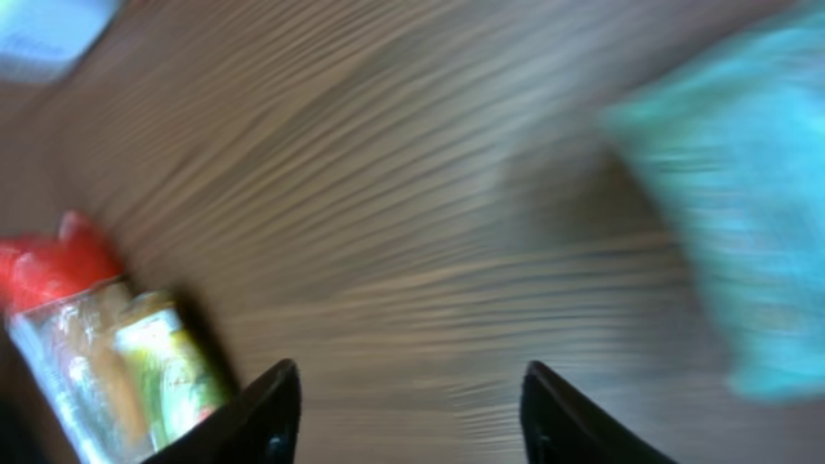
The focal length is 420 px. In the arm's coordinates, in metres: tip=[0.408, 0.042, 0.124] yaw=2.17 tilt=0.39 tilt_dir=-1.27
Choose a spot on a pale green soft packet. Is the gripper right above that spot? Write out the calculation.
Pale green soft packet: pixel (719, 129)
Going straight down, the gripper lands at: (506, 225)
Error right in the image ≈ 0.081 m
Error up in the image ≈ 0.051 m
Image right, in the arm's axes = (cos(yaw), sin(yaw)) = (cos(2.17), sin(2.17)) = (-0.564, 0.826)
Image up, in the arm's axes = (-sin(yaw), cos(yaw)) = (-0.826, -0.564)
Move = error right × image right + error up × image up = 0.081 × (-0.564, 0.826) + 0.051 × (-0.826, -0.564) = (-0.088, 0.038) m
Target = tip + move = (0.408, 0.042) + (-0.088, 0.038) = (0.320, 0.080) m
Length of the move = √((-0.088)² + 0.038²) = 0.096 m
Lined up (within 0.02 m)? 0.096 ≥ 0.02, so no
